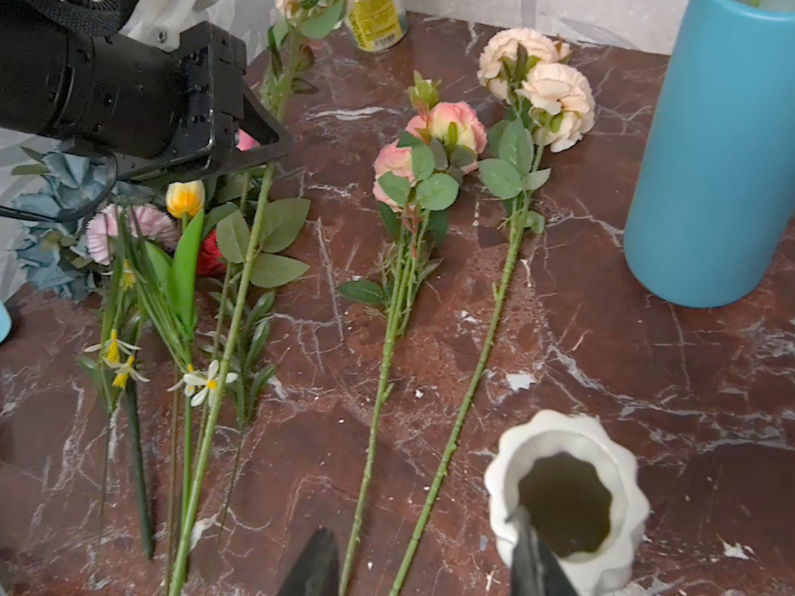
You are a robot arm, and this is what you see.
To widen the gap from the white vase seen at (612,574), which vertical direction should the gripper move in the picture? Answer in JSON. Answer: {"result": "up"}
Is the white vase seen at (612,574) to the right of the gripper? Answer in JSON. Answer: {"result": true}
